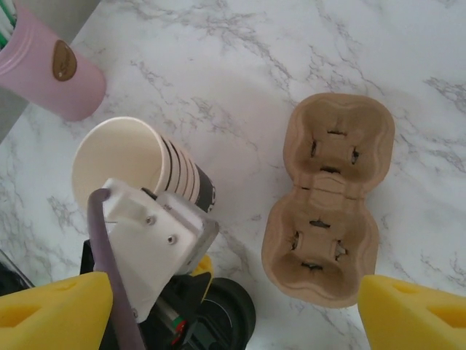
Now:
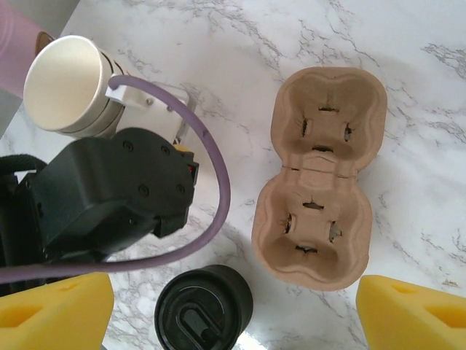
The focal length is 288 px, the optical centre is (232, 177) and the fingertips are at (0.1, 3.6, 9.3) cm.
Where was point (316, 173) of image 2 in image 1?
[327, 193]
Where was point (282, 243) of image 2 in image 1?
[289, 259]
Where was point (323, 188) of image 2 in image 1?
[333, 208]
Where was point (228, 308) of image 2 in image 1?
[236, 323]
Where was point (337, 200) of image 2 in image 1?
[344, 220]
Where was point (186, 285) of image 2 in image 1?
[196, 298]
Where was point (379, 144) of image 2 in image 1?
[387, 169]
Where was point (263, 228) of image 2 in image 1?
[274, 244]
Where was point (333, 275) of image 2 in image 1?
[339, 293]
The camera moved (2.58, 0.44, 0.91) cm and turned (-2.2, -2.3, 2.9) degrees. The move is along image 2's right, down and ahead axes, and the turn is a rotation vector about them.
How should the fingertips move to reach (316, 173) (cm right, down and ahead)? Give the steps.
Same point in image 1: (327, 193)
Lens distortion: small
Without the rotation = (327, 193) rotated by (2.2, 2.3, -2.9) degrees = (340, 177)
Shift in x = 340 - 316 = 24 px
Pixels from centre = 340 - 232 = 108 px
Depth = (focal length × move right - pixels from centre × move ahead) / shift = (288 × 2.58 - 108 × 0.91) / 24 = (743.04 - 98.28) / 24 = 644.76 / 24 = 26.9 cm
Right of the camera = (x - centre x) × depth / focal length = (316 - 232) × 26.9 / 288 = 7.8 cm
Down from the camera = (y - centre y) × depth / focal length = (173 - 177) × 26.9 / 288 = -0.4 cm
From the fingertips = (right, down, depth) - fingertips = (7.8, -0.4, 26.9) - (0.1, 3.6, 9.3) = (7.7, -4.0, 17.6) cm
If I closed now, would that point be between the fingertips? no
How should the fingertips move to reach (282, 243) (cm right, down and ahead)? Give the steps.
Same point in image 1: (289, 259)
Lens distortion: small
Without the rotation = (289, 259) rotated by (2.2, 2.3, -2.9) degrees = (304, 245)
Shift in x = 304 - 282 = 22 px
Pixels from centre = 304 - 232 = 72 px
Depth = (focal length × move right - pixels from centre × move ahead) / shift = (288 × 2.58 - 72 × 0.91) / 22 = (743.04 - 65.52) / 22 = 677.52 / 22 = 30.8 cm
Right of the camera = (x - centre x) × depth / focal length = (282 - 232) × 30.8 / 288 = 5.3 cm
Down from the camera = (y - centre y) × depth / focal length = (243 - 177) × 30.8 / 288 = 7.1 cm
From the fingertips = (right, down, depth) - fingertips = (5.3, 7.1, 30.8) - (0.1, 3.6, 9.3) = (5.2, 3.5, 21.5) cm
If I closed now, would that point be between the fingertips? no
